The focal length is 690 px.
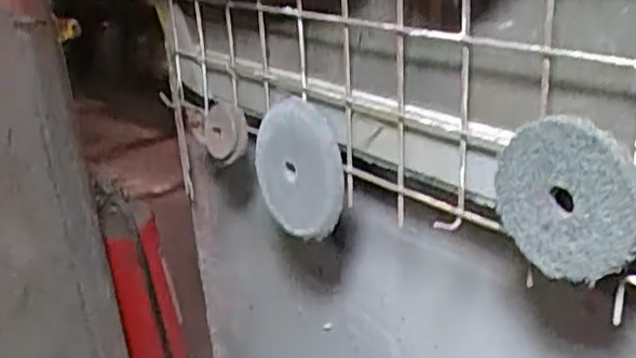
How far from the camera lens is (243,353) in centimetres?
82.5

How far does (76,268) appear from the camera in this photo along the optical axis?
1.394 metres

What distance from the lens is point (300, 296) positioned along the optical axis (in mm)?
723

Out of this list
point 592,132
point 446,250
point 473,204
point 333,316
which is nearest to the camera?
point 592,132

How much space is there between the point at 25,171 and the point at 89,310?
1.095 ft

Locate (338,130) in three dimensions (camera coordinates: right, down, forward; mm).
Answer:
(16, -37, 530)

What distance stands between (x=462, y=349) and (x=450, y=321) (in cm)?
2.5

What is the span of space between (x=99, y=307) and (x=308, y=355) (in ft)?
2.745

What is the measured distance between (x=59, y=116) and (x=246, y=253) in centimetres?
69.1

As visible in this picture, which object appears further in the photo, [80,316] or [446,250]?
[80,316]

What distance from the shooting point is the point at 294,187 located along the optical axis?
58.2 centimetres

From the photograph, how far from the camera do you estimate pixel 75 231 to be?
4.417ft

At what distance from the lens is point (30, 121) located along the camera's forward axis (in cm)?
122.9

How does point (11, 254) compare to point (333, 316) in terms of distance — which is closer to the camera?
point (333, 316)

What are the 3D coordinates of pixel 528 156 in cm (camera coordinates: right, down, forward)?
(11.4, -1.2, 37.1)

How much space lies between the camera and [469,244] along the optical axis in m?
0.504

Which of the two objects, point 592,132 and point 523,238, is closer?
point 592,132

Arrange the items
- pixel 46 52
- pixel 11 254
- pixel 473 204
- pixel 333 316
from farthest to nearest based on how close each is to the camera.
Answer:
pixel 11 254, pixel 46 52, pixel 333 316, pixel 473 204

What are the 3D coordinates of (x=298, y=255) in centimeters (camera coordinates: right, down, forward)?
(-1.9, 7.7, 68.7)

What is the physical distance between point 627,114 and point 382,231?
0.265 m

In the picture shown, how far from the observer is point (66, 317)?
1431 mm

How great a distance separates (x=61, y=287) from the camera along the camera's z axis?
1406mm

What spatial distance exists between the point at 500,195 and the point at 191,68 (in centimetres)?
41.5
